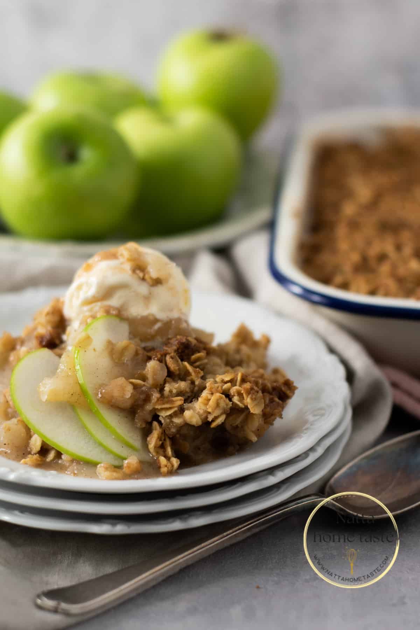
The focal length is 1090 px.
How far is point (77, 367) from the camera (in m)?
0.46
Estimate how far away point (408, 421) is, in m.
0.55
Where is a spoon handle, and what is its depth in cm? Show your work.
Position in the image: (161, 564)
Opposite edges: (40, 607), (322, 496)
Apparent size = √((322 - 40)² + (607 - 496)²) = 303 px
Real size ≈ 11.5 cm
Distance = focal length · real size / apparent size = 1090 · 11.5 / 303 = 41.4 cm
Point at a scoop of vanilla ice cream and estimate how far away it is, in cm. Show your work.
Position in the image: (128, 285)
Opposite edges: (68, 289), (188, 284)
Apparent size = √((188 - 68)² + (289 - 284)²) = 120 px
Real size ≈ 5.5 cm
Distance = focal length · real size / apparent size = 1090 · 5.5 / 120 = 50.0 cm
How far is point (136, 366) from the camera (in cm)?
47.0
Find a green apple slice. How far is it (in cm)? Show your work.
Position in the image: (103, 374)
Opposite edges: (92, 321), (138, 457)
Apparent size = √((138 - 92)² + (457 - 321)²) = 144 px
Real size ≈ 6.0 cm
Distance = focal length · real size / apparent size = 1090 · 6.0 / 144 = 45.4 cm
